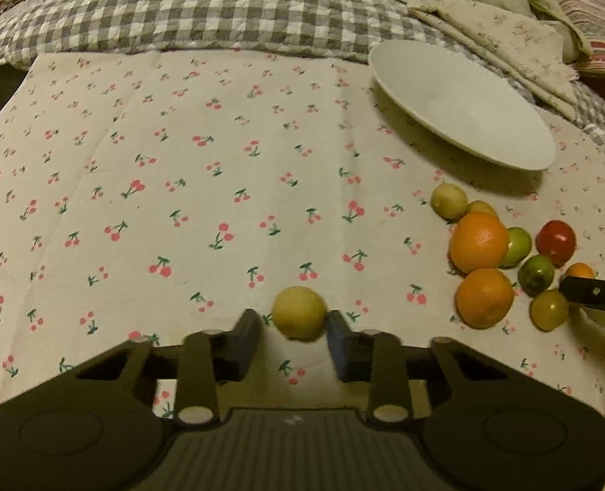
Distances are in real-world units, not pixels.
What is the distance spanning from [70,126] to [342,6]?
328 millimetres

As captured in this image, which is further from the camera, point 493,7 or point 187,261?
point 493,7

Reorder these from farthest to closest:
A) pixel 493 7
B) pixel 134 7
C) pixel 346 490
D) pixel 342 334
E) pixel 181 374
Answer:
pixel 493 7 > pixel 134 7 > pixel 342 334 > pixel 181 374 > pixel 346 490

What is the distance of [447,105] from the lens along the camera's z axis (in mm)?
313

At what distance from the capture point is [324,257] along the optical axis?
0.641 feet

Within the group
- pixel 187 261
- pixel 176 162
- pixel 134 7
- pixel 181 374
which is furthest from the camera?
pixel 134 7

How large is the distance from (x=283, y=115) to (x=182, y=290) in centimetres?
16.8

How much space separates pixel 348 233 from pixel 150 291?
0.123 metres

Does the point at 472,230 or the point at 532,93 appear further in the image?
the point at 532,93

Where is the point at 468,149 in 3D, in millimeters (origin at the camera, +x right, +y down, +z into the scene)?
(124, -71, 219)

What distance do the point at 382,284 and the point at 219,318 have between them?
95 millimetres

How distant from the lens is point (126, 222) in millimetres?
190

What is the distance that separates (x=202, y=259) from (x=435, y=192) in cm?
16.5

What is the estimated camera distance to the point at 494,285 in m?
0.165

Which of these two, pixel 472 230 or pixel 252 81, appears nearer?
pixel 472 230

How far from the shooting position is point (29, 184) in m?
0.191

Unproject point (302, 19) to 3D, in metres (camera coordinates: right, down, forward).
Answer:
(0.002, -0.251, 0.308)

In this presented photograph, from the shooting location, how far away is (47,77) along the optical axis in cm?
26.6

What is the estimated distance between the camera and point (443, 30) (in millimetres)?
339

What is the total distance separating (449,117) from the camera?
30.0 cm

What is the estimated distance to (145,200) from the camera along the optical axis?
0.659 feet

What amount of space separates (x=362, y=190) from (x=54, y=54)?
0.406 m

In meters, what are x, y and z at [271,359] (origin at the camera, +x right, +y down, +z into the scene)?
(-0.015, 0.056, 0.157)
